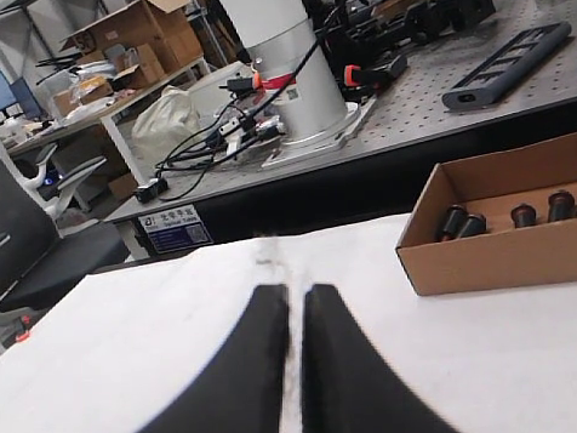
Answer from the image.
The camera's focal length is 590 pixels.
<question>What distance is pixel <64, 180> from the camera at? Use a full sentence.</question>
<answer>The scene depth at pixel <64, 180> is 282.5 centimeters.</answer>
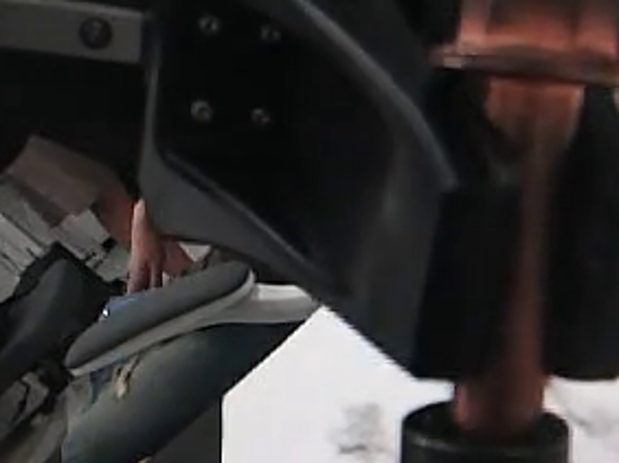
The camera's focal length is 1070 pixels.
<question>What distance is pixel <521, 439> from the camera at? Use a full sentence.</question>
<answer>The scene depth at pixel <521, 439> is 10.2 centimeters.</answer>
